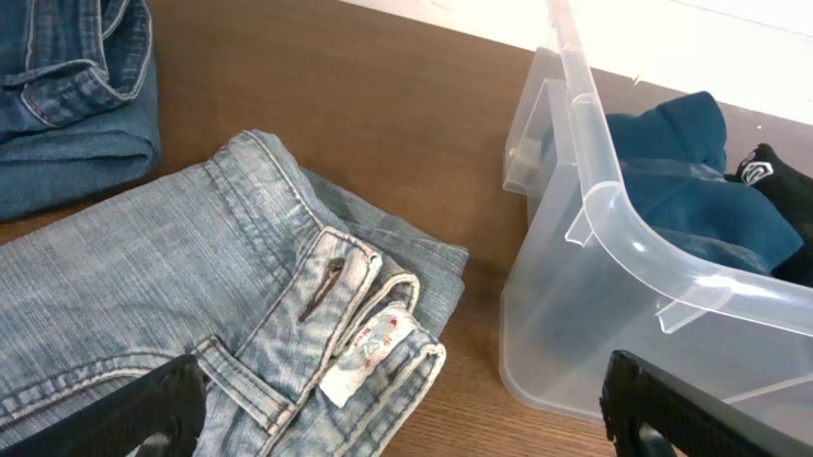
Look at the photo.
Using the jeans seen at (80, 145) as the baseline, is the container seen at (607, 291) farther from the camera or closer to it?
closer
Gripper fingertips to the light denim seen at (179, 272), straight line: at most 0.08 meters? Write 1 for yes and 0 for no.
0
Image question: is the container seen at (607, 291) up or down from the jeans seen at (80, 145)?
down
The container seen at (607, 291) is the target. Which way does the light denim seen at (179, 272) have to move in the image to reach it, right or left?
right
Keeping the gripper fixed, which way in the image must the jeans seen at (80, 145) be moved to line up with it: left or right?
right
